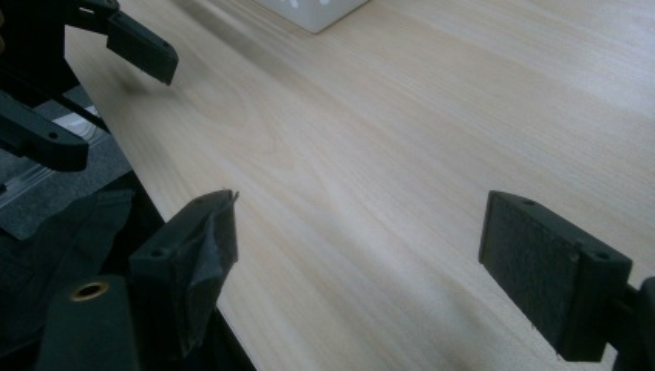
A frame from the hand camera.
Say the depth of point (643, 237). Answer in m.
Estimated at 0.121 meters.
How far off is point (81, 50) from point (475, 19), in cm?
About 29.8 centimeters.
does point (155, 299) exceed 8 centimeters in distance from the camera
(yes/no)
No.
